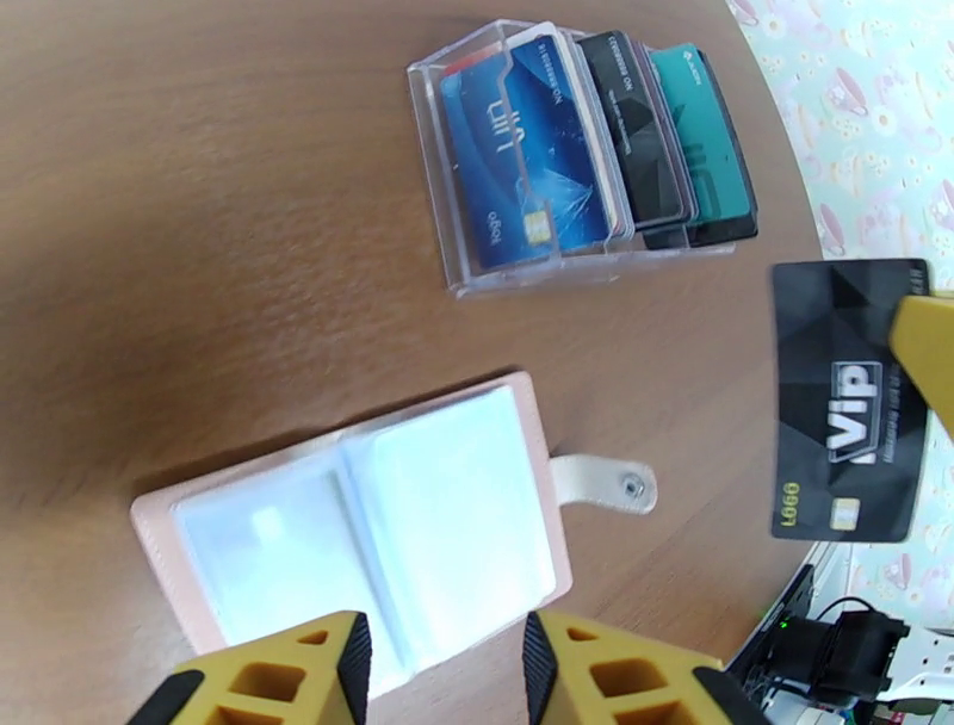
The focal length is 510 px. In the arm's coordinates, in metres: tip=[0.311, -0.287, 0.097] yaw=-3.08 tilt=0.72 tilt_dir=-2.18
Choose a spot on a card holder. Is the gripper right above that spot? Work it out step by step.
Card holder: at (358, 535)
Going straight down, the gripper lands at: (341, 528)
Offset right in the image ≈ 0.006 m
Offset up in the image ≈ -0.003 m
Image right, in the arm's axes = (cos(yaw), sin(yaw)) = (cos(-3.08), sin(-3.08)) = (-0.998, -0.062)
Image up, in the arm's axes = (-sin(yaw), cos(yaw)) = (0.062, -0.998)
Move = offset right × image right + offset up × image up = 0.006 × (-0.998, -0.062) + (-0.003) × (0.062, -0.998) = (-0.006, 0.003) m
Goal = tip + move = (0.311, -0.287) + (-0.006, 0.003) = (0.305, -0.284) m
Length of the move = √((-0.006)² + 0.003²) = 0.007 m
Lined up (within 0.02 m)? 0.007 < 0.02, so yes
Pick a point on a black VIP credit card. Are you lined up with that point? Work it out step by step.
Black VIP credit card: at (847, 400)
Going straight down, the gripper lands at: (341, 528)
Offset right in the image ≈ 0.103 m
Offset up in the image ≈ 0.043 m
Image right, in the arm's axes = (cos(yaw), sin(yaw)) = (cos(-3.08), sin(-3.08)) = (-0.998, -0.062)
Image up, in the arm's axes = (-sin(yaw), cos(yaw)) = (0.062, -0.998)
Move = offset right × image right + offset up × image up = 0.103 × (-0.998, -0.062) + 0.043 × (0.062, -0.998) = (-0.100, -0.049) m
Goal = tip + move = (0.311, -0.287) + (-0.100, -0.049) = (0.211, -0.336) m
Length of the move = √((-0.100)² + (-0.049)²) = 0.111 m
Lined up (within 0.02 m)? 0.111 ≥ 0.02, so no
